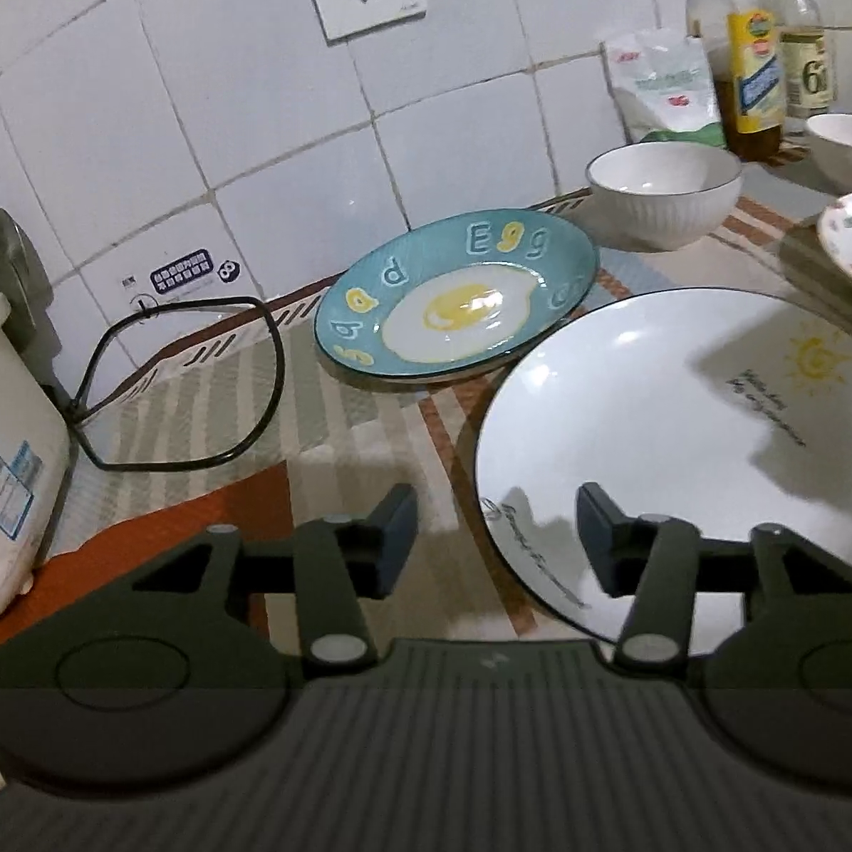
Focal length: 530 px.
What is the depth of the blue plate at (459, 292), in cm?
35.3
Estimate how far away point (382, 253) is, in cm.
41.8
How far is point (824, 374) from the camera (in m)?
0.22
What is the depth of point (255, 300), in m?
0.44
